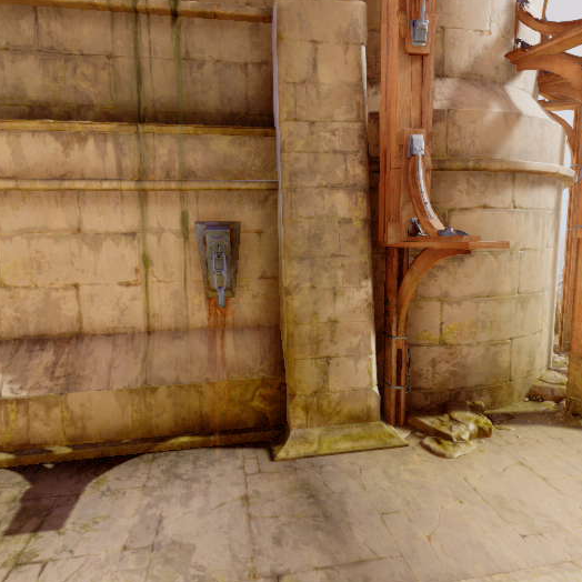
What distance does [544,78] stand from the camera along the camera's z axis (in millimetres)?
5706

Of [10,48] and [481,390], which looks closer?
[10,48]

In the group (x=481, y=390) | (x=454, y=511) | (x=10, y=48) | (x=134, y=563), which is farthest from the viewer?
(x=481, y=390)

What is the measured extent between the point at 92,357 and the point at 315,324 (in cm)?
268

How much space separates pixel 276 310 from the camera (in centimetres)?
470

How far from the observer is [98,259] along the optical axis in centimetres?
419

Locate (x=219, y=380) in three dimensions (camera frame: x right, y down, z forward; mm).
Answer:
(-861, 1063, 4267)

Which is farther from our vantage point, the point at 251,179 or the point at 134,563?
the point at 251,179

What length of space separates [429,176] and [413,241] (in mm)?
829

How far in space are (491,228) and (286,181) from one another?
9.18 ft

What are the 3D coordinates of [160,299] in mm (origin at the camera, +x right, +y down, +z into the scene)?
(-1635, 99, 4398)

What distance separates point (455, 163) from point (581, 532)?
12.5ft

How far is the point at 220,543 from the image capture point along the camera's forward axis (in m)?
2.92

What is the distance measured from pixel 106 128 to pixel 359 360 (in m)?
4.04

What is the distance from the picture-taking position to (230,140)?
14.1 feet

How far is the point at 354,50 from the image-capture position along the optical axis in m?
4.21

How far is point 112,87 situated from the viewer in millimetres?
4131

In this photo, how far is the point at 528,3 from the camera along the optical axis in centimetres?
497

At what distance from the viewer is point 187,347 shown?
4.41 m

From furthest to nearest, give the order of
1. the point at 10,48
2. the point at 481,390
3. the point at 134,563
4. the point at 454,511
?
the point at 481,390
the point at 10,48
the point at 454,511
the point at 134,563

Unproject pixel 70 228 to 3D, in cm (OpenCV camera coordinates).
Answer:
(-261, -75, 409)

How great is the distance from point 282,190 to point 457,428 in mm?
3504

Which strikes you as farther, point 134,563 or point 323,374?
point 323,374
